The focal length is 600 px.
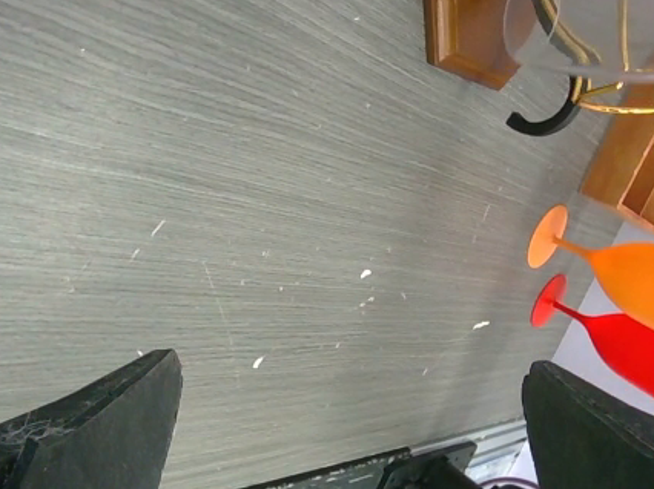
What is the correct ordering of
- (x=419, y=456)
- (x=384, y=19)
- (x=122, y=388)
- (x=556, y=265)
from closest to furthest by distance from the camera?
(x=122, y=388) → (x=384, y=19) → (x=419, y=456) → (x=556, y=265)

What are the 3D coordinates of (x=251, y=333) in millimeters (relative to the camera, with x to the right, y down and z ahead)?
(-50, 60, 400)

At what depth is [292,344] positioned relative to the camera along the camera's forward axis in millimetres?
433

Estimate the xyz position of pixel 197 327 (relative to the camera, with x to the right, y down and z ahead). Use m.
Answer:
(-0.078, 0.050, 0.365)

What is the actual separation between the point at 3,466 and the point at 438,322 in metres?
0.52

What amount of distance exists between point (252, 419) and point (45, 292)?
19.6cm

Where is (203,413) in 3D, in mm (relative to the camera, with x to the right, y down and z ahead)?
(-83, 113, 400)

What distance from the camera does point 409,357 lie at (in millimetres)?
558

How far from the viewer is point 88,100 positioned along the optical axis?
27.1 cm

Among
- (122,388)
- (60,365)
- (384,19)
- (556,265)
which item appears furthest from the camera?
(556,265)

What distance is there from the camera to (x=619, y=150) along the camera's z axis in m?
0.64

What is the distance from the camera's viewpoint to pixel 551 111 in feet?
1.81

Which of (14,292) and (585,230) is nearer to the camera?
(14,292)

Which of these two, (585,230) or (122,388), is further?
(585,230)

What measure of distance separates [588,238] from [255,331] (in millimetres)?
518

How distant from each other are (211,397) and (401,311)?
0.622 feet

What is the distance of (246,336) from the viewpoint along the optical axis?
39.7 cm

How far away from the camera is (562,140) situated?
59.0 centimetres

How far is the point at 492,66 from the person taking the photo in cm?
43.5

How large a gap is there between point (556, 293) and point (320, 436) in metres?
0.40

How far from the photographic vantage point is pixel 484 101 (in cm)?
47.3

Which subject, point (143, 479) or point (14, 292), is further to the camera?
point (14, 292)

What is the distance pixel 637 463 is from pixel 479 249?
0.49 m
